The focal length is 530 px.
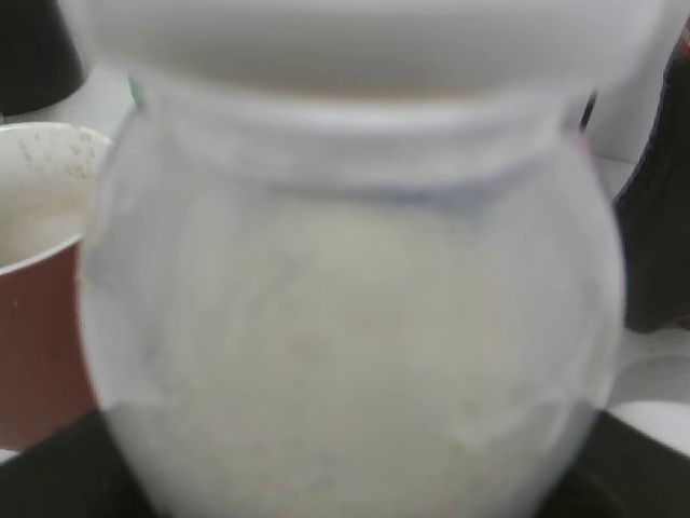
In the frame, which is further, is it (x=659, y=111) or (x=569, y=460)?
(x=659, y=111)

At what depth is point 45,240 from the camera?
204mm

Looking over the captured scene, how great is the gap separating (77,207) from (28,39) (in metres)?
0.201

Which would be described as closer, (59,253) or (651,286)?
(59,253)

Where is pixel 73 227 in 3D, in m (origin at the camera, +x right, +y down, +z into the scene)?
(-0.104, -0.005, 0.203)

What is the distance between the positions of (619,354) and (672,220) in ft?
0.198

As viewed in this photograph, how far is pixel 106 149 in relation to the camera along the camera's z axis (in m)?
0.180

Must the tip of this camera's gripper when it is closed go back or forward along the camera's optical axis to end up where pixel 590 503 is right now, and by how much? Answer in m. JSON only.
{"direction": "back", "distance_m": 0.066}

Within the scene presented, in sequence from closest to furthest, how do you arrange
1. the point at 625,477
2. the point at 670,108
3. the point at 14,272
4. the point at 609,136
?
the point at 625,477
the point at 14,272
the point at 670,108
the point at 609,136

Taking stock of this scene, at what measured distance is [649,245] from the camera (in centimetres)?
20.4

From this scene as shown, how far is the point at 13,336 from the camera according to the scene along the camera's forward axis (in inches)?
5.57

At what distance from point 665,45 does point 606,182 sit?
0.077 m

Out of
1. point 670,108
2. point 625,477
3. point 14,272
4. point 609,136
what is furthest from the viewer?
point 609,136

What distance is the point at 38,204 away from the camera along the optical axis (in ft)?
0.648

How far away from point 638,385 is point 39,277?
0.212 m

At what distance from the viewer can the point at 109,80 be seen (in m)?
0.389

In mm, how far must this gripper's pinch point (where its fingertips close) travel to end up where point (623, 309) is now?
159

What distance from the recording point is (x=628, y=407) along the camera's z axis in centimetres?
12.3

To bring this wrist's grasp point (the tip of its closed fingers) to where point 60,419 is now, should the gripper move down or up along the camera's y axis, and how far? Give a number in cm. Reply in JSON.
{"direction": "down", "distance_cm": 3.0}

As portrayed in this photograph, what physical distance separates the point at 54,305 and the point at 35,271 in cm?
1.2

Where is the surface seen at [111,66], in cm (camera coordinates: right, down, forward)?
(-17.8, -13.1, 40.3)

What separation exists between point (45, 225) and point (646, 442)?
20.5 centimetres

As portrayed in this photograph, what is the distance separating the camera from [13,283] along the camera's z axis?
13.4 cm

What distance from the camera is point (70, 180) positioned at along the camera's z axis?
0.633 feet

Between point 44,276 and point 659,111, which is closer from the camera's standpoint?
point 44,276

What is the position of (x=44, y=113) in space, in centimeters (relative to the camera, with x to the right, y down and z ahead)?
(-20.1, -8.3, 35.4)

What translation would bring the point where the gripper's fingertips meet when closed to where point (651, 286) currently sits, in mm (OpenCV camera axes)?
(120, -7, 88)
